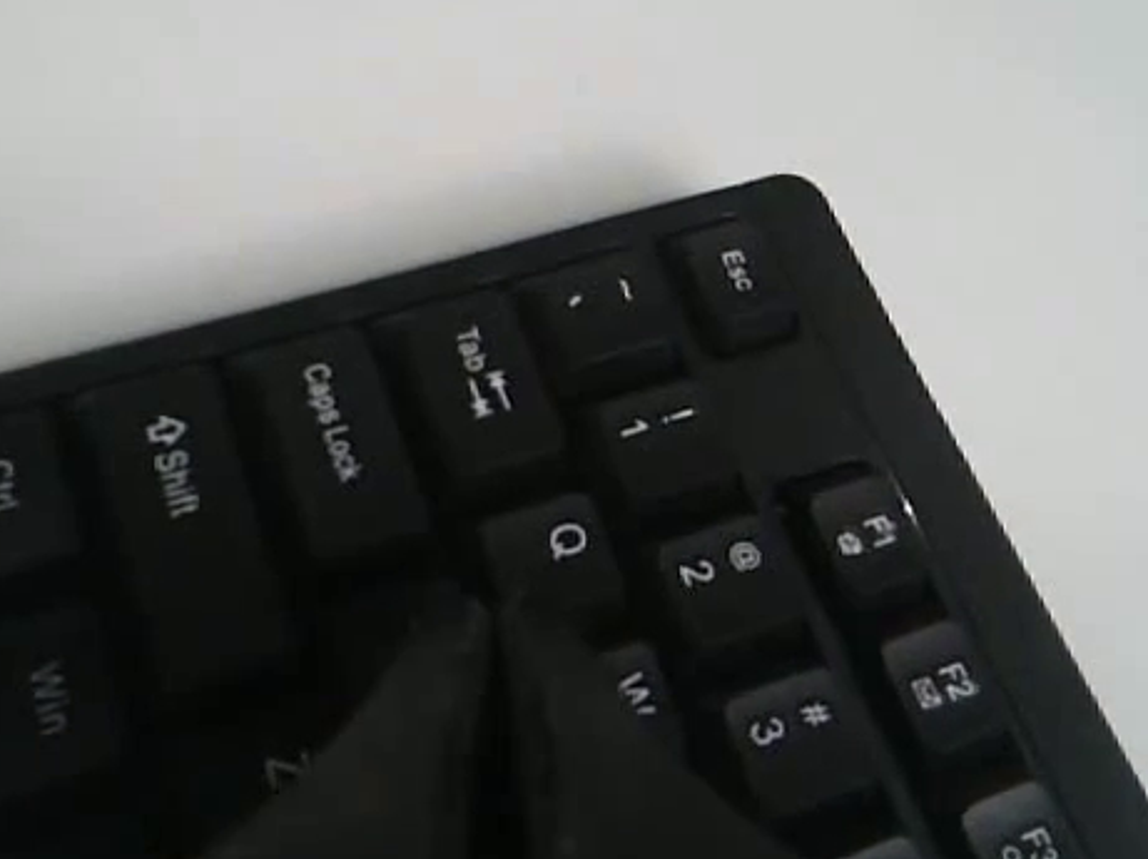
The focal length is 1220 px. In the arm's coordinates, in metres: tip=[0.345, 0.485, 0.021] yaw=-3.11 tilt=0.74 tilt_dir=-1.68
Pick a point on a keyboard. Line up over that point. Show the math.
Keyboard: pixel (75, 586)
Going straight down, the gripper lands at: (450, 775)
Gap right in the picture ~ -0.043 m
Gap up in the picture ~ 0.017 m
Picture right, in the arm's axes = (cos(yaw), sin(yaw)) = (cos(-3.11), sin(-3.11)) = (-1.000, -0.032)
Picture up, in the arm's axes = (-sin(yaw), cos(yaw)) = (0.032, -1.000)
Move = gap right * picture right + gap up * picture up = -0.043 * (-1.000, -0.032) + 0.017 * (0.032, -1.000) = (0.044, -0.016) m
New position = tip + move = (0.345, 0.485) + (0.044, -0.016) = (0.389, 0.469) m
Distance to move = sqrt(0.044**2 + (-0.016)**2) = 0.047 m
Lined up before moving (within 0.02 m)? 0.047 >= 0.02, so no
